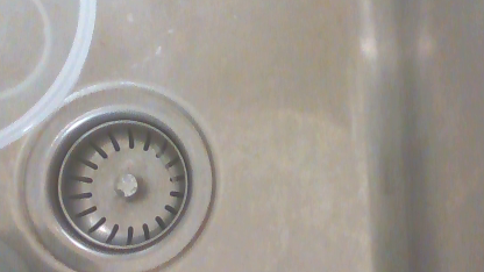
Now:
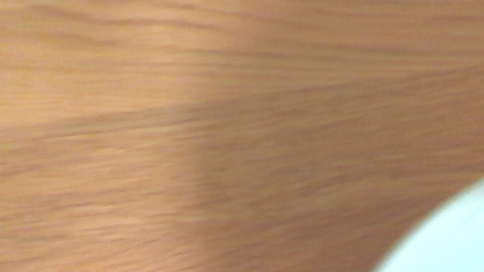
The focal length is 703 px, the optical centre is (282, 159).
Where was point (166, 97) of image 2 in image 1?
out of view
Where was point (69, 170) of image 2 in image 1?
out of view
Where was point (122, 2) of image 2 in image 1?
out of view
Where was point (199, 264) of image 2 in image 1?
out of view
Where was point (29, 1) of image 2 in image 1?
out of view
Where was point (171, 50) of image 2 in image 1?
out of view
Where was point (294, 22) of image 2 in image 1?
out of view
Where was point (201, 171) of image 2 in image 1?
out of view
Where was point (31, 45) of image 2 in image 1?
out of view
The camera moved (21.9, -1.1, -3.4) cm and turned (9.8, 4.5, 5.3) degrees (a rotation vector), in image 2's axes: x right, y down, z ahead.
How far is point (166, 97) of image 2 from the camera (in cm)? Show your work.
Same point in image 1: out of view, so can't triangulate
Estimated depth ≈ 27.1 cm
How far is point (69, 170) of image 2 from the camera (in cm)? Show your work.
Same point in image 1: out of view, so can't triangulate
Estimated depth ≈ 26.3 cm
